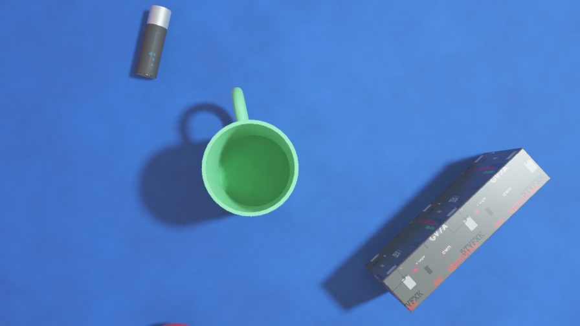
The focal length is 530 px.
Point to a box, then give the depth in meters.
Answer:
(456, 224), 0.466 meters

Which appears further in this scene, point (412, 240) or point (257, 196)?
point (257, 196)

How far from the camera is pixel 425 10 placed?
1.842ft

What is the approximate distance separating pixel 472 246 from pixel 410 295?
0.227 ft

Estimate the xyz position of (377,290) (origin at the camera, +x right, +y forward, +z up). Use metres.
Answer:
(0.091, 0.549, -0.132)

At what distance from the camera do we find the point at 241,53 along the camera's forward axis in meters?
0.553

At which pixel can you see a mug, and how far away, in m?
[249,164], 0.545 m

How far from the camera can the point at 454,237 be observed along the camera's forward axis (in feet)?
1.528

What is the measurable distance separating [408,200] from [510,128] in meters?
0.133

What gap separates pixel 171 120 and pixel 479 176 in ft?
1.016

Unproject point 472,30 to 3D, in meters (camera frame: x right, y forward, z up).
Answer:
(0.194, 0.563, 0.140)

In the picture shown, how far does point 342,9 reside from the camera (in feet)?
1.831

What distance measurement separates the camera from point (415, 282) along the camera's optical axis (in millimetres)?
463

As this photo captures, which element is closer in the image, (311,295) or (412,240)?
(412,240)

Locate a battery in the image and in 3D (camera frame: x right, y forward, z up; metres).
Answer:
(153, 41), at (-0.136, 0.529, 0.121)

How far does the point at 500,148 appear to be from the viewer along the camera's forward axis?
1.835 ft

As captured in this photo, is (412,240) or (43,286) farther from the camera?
(43,286)

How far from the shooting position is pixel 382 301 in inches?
21.60

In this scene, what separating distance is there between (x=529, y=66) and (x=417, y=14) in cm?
13.1

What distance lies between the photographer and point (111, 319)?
53.8 cm
